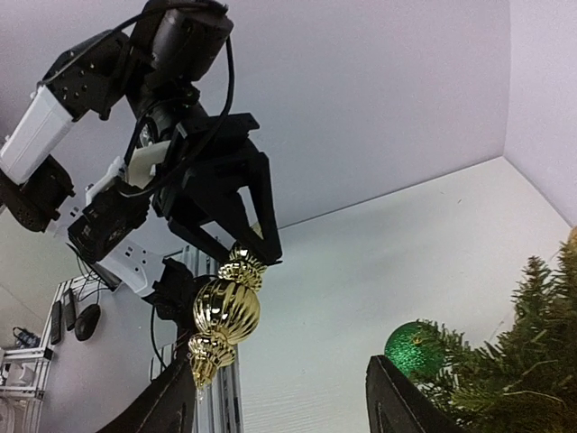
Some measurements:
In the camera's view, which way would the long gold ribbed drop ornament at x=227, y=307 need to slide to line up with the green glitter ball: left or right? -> right
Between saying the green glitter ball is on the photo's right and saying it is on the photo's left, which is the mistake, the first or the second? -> the second
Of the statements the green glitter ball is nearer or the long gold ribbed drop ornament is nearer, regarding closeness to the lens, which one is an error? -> the green glitter ball is nearer
